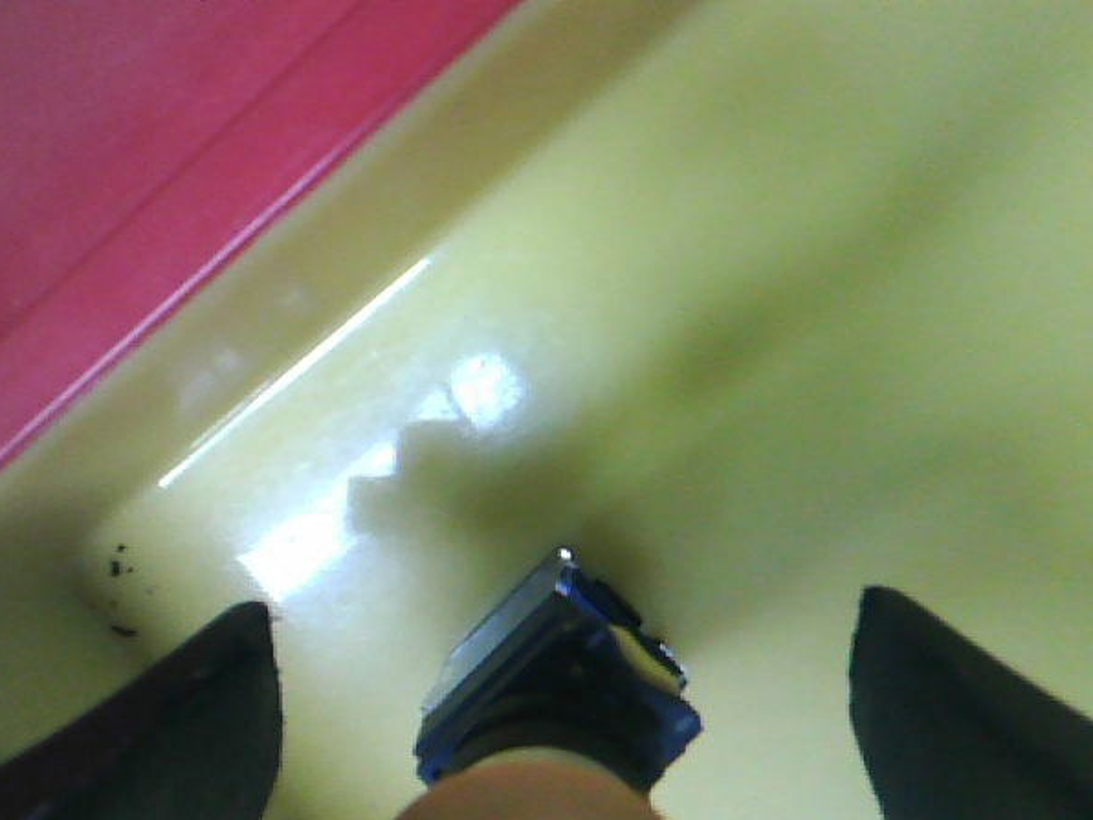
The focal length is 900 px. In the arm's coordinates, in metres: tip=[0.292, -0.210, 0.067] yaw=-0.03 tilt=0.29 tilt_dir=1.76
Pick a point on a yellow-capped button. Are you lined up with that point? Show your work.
Yellow-capped button: at (558, 705)
Where the gripper would land: (590, 626)
Gap right in the image ≈ -0.005 m
Gap up in the image ≈ -0.011 m
Image right, in the arm's axes = (cos(yaw), sin(yaw)) = (cos(-0.03), sin(-0.03)) = (1.000, -0.030)
Image up, in the arm's axes = (-sin(yaw), cos(yaw)) = (0.030, 1.000)
Move = gap right · image right + gap up · image up = -0.005 · (1.000, -0.030) + (-0.011) · (0.030, 1.000) = (-0.005, -0.011) m
Target = tip + move = (0.292, -0.210) + (-0.005, -0.011) = (0.287, -0.221) m
Length of the move = √((-0.005)² + (-0.011)²) = 0.012 m
Lined up (within 0.02 m)? 0.012 < 0.02, so yes
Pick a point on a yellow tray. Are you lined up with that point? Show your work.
Yellow tray: at (805, 331)
Where the gripper would land: (590, 626)
Gap right in the image ≈ 0.038 m
Gap up in the image ≈ 0.043 m
Image right, in the arm's axes = (cos(yaw), sin(yaw)) = (cos(-0.03), sin(-0.03)) = (1.000, -0.030)
Image up, in the arm's axes = (-sin(yaw), cos(yaw)) = (0.030, 1.000)
Move = gap right · image right + gap up · image up = 0.038 · (1.000, -0.030) + 0.043 · (0.030, 1.000) = (0.039, 0.042) m
Target = tip + move = (0.292, -0.210) + (0.039, 0.042) = (0.331, -0.168) m
Length of the move = √(0.039² + 0.042²) = 0.057 m
Lined up (within 0.02 m)? 0.057 ≥ 0.02, so no
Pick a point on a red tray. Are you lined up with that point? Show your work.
Red tray: at (147, 166)
Where the gripper would land: (590, 626)
Gap right in the image ≈ -0.079 m
Gap up in the image ≈ 0.076 m
Image right, in the arm's axes = (cos(yaw), sin(yaw)) = (cos(-0.03), sin(-0.03)) = (1.000, -0.030)
Image up, in the arm's axes = (-sin(yaw), cos(yaw)) = (0.030, 1.000)
Move = gap right · image right + gap up · image up = -0.079 · (1.000, -0.030) + 0.076 · (0.030, 1.000) = (-0.077, 0.078) m
Target = tip + move = (0.292, -0.210) + (-0.077, 0.078) = (0.215, -0.132) m
Length of the move = √((-0.077)² + 0.078²) = 0.110 m
Lined up (within 0.02 m)? 0.110 ≥ 0.02, so no
